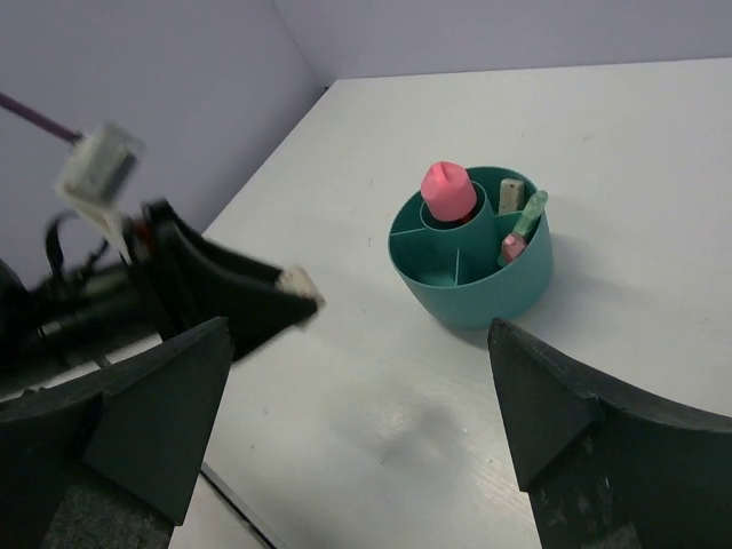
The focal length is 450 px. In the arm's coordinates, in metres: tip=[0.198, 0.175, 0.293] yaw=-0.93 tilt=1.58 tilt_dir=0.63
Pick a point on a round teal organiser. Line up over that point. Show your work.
Round teal organiser: pixel (446, 263)
Spot straight below the gripper: (534, 512)
Offset right in the picture ~ -0.024 m
Offset up in the picture ~ 0.209 m
Picture right, in the arm's axes = (cos(yaw), sin(yaw)) = (cos(-0.93), sin(-0.93)) = (0.598, -0.802)
Picture up, in the arm's axes = (-sin(yaw), cos(yaw)) = (0.802, 0.598)
Move = offset right * picture right + offset up * picture up = -0.024 * (0.598, -0.802) + 0.209 * (0.802, 0.598) = (0.153, 0.144) m
Target = tip + move = (0.198, 0.175) + (0.153, 0.144) = (0.351, 0.319) m
Length of the move = sqrt(0.153**2 + 0.144**2) = 0.210 m
Lined up before the move (within 0.02 m)? 0.210 >= 0.02, so no
